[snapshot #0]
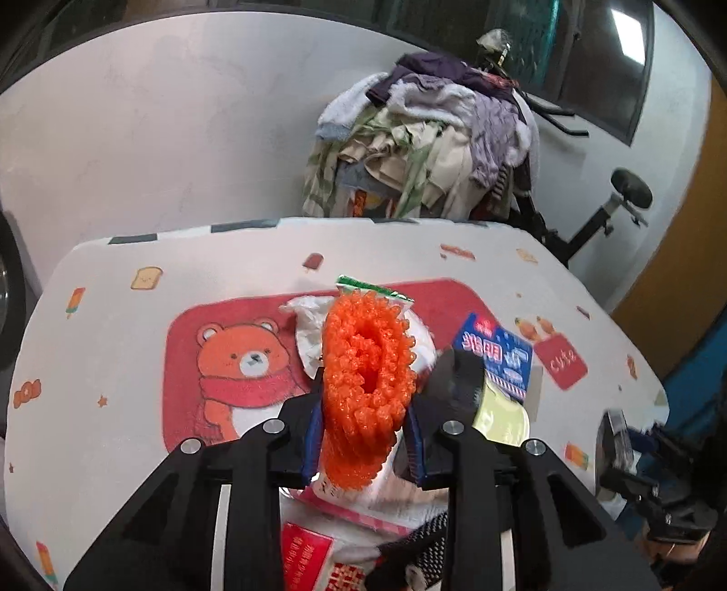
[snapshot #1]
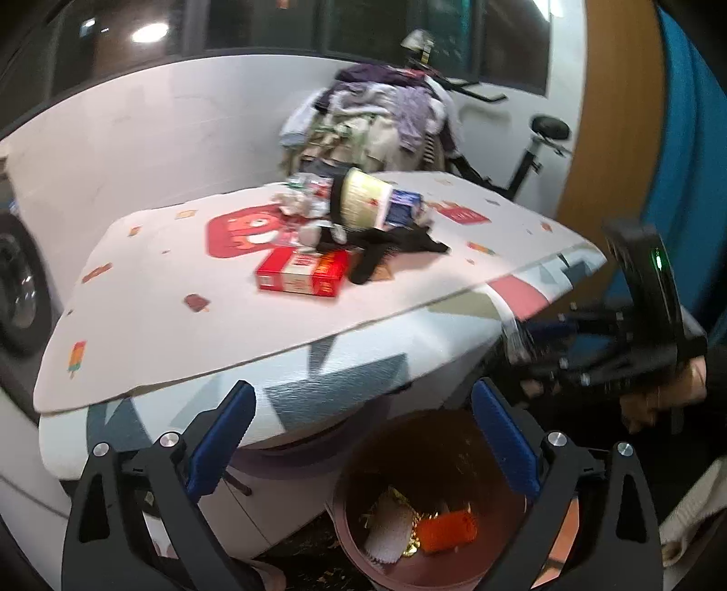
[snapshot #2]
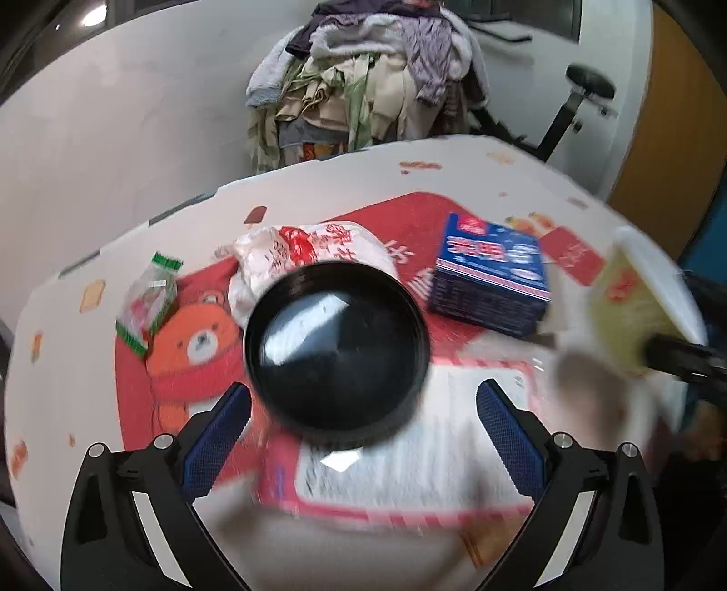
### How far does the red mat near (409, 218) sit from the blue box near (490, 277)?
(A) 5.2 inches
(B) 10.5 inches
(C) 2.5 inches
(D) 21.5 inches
(A)

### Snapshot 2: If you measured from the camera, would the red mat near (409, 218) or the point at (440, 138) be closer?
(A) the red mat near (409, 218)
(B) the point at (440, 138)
(A)

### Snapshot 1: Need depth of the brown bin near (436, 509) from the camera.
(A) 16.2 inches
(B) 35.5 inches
(A)

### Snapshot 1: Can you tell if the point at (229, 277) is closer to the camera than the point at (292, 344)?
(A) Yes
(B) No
(B)

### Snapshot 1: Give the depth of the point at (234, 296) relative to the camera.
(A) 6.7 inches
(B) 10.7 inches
(B)

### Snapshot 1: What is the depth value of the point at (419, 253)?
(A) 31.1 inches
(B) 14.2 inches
(B)

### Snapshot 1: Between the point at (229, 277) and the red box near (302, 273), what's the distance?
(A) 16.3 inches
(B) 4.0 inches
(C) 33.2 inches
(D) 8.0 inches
(B)

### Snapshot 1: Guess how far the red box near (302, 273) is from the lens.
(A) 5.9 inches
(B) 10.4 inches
(B)

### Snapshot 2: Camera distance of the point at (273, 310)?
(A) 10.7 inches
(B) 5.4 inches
(B)

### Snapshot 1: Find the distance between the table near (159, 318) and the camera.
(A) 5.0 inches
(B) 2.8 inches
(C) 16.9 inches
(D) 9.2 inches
(D)

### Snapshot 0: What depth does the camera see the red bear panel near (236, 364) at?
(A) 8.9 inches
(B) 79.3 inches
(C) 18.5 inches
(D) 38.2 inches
(A)

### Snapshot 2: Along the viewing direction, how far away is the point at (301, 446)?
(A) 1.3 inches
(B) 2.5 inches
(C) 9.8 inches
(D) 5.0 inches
(D)

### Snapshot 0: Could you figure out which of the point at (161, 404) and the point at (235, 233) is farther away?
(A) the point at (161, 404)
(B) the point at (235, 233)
(B)

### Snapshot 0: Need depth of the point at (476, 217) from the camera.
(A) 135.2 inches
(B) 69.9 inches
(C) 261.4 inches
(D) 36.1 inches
(D)

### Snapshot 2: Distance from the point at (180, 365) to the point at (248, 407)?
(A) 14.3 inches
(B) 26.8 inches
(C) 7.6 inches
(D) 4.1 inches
(D)

